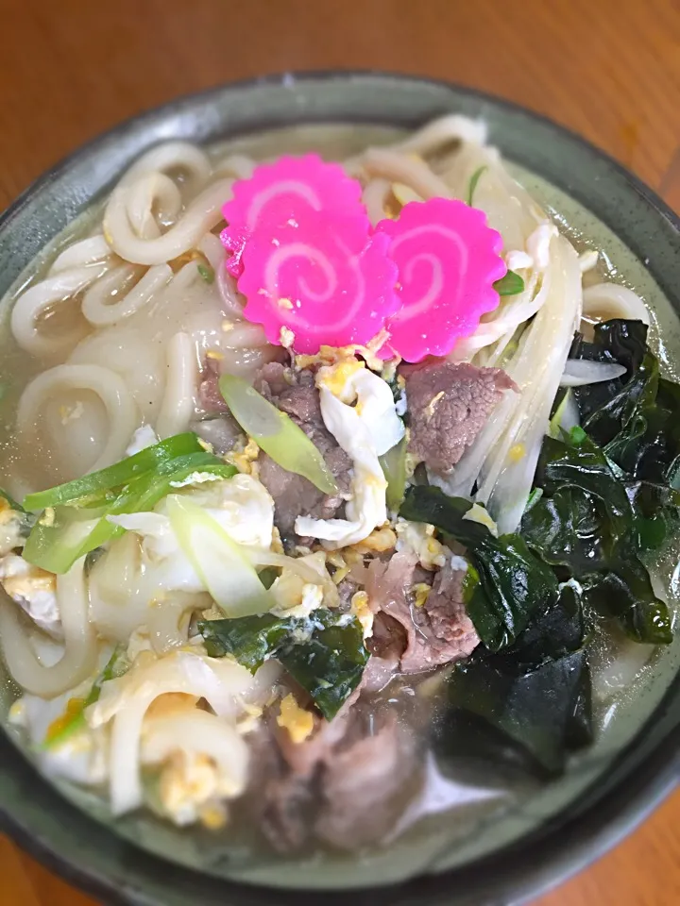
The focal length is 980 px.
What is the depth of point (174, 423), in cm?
25.9
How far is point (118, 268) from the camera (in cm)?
28.5
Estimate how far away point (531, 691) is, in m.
0.239
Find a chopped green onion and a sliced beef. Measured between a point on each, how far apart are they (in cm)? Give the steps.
Chopped green onion: at (93, 522), depth ~ 23.8 cm
Sliced beef: at (317, 432), depth ~ 25.2 cm
Difference across the image ~ 5.8 cm
Depth difference = 25.2 - 23.8 = 1.4 cm
Distance = sqrt(difference across the image**2 + depth difference**2) = sqrt(5.8**2 + 1.4**2) = 6.0 cm
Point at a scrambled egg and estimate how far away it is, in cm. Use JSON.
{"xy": [360, 444], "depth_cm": 24.7}
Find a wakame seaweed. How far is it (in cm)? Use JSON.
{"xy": [597, 534], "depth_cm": 25.3}
